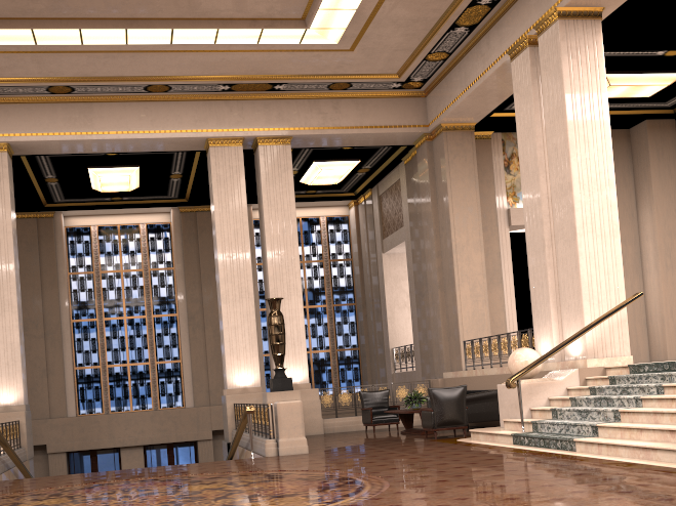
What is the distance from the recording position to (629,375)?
12.1m

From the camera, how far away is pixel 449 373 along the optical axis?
62.5ft

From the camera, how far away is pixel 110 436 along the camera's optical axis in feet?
78.3

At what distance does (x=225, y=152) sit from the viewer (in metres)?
19.3

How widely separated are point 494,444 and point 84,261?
1619 centimetres

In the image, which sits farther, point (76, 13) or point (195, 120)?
point (195, 120)

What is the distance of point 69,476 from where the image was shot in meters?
12.3

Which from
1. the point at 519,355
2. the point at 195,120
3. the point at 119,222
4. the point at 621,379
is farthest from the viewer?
the point at 119,222

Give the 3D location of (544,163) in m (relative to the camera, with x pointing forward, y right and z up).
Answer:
(14.85, 3.29, 1.41)

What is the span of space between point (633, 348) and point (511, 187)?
4.59 metres

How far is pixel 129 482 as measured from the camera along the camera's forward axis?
10.7 m

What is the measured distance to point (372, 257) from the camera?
83.8 ft

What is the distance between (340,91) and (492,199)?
4118mm

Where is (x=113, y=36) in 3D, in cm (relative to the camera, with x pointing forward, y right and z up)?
(1606, -389, 372)

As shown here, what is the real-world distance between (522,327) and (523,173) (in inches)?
530

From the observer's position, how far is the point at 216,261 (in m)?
19.1

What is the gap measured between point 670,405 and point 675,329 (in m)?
10.6

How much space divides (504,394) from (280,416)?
3387mm

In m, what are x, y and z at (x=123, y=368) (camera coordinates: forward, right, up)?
(25.20, -6.07, -3.25)

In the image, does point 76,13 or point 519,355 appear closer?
point 519,355

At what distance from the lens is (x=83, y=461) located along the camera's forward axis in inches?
949

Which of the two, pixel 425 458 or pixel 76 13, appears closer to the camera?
pixel 425 458

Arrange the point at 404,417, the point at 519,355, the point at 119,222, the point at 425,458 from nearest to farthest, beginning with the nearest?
1. the point at 425,458
2. the point at 519,355
3. the point at 404,417
4. the point at 119,222
